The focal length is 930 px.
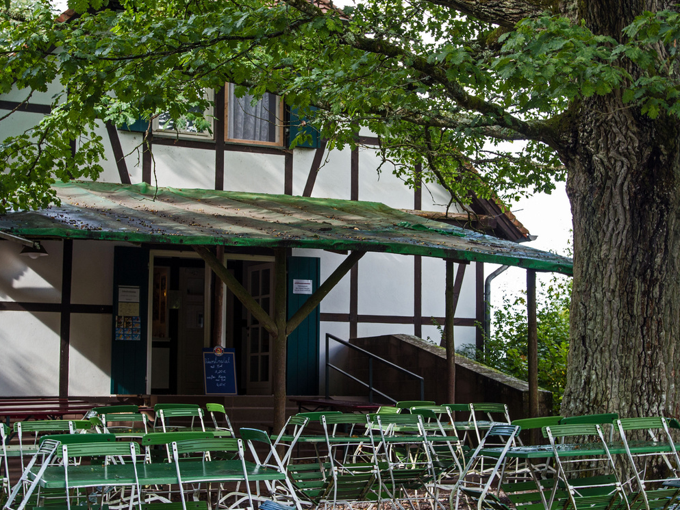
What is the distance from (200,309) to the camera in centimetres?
1294

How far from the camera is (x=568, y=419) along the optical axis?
5.25 meters

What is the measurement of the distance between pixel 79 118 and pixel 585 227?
4.24 meters

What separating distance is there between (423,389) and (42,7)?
5.87m

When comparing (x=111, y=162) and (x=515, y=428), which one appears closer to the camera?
(x=515, y=428)

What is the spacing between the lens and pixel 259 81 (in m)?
7.60

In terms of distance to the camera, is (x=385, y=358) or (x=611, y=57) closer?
(x=611, y=57)

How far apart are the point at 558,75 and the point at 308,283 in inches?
280

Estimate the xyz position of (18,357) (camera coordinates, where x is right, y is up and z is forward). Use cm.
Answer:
(-368, -117, 1069)

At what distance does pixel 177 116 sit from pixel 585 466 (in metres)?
4.16

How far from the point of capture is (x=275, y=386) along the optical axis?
8.47 m

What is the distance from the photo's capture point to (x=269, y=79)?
7608mm

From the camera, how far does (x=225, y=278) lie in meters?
8.41

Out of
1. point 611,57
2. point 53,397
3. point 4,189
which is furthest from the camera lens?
point 53,397

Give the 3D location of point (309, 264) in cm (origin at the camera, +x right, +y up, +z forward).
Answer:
(-39, -13, 1224)

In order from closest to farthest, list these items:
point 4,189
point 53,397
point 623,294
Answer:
point 623,294 < point 4,189 < point 53,397

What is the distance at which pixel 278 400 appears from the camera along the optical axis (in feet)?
27.7

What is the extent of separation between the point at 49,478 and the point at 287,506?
116 centimetres

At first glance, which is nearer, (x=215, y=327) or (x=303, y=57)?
(x=303, y=57)

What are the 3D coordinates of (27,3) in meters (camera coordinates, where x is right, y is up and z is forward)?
(-7.21, 5.80, 21.74)

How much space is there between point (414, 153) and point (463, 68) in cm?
552

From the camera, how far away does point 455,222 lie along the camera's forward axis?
1306 cm

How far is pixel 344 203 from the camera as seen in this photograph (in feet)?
39.8
